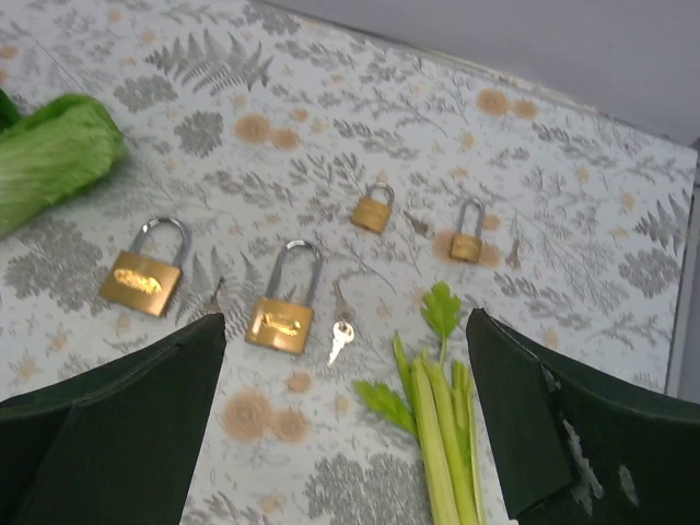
(1) Tell me how far it is between the surface at (657,146) and the surface at (263,416).
A) 94.3 centimetres B) 278.5 centimetres C) 54.9 centimetres D) 162.1 centimetres
Solution: C
(2) Which one is deeper in the image, the surface at (420,482) or the surface at (657,146)?
A) the surface at (420,482) B) the surface at (657,146)
Solution: B
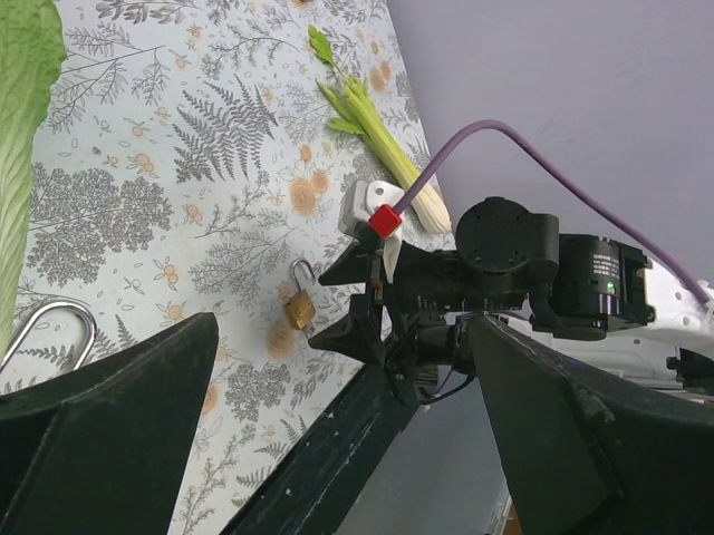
(3) Tell me how far it is between the surface at (485,328) and the surface at (587,503).
A) 9.6 centimetres B) 4.2 centimetres C) 6.3 centimetres
Solution: C
(4) Which one is deeper in the image, the surface at (485,328) or the surface at (600,161)?
A) the surface at (485,328) B) the surface at (600,161)
Solution: B
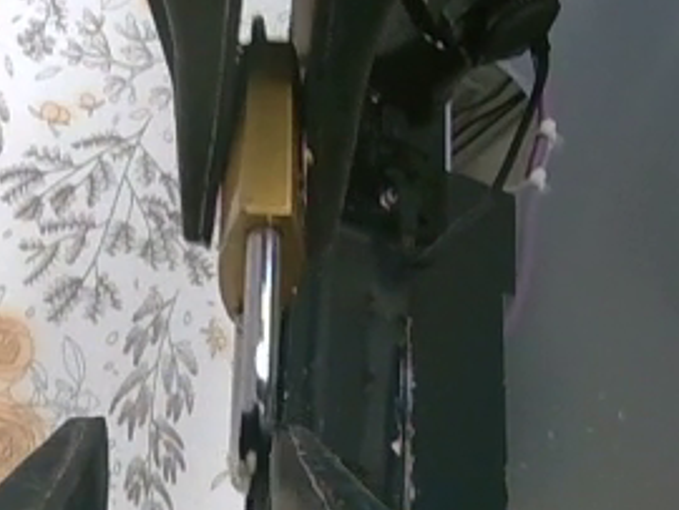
(5) Tell me how far it is between the surface at (116,380) and the surface at (539,327).
A) 23.6 centimetres B) 12.8 centimetres
Solution: A
(6) Which one is deeper in the image, the surface at (363,317) or the surface at (116,380)?
A) the surface at (116,380) B) the surface at (363,317)
Solution: B
